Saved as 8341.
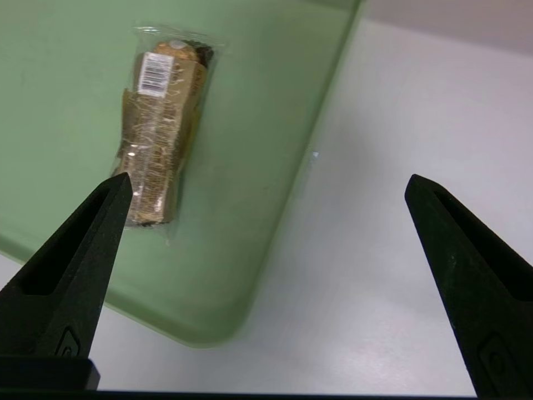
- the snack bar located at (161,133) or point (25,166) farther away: point (25,166)
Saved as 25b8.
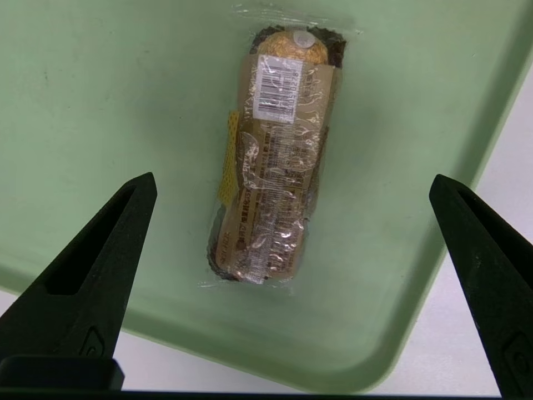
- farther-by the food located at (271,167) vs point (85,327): 0.085 metres
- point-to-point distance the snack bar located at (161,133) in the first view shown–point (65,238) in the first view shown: 0.135 metres
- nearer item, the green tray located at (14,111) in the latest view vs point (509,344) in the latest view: point (509,344) in the latest view
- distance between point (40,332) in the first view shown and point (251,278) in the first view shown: 0.173 metres
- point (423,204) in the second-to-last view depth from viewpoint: 0.110 metres
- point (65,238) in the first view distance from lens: 0.082 metres
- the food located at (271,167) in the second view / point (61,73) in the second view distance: 0.126 metres
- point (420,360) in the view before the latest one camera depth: 0.214 metres
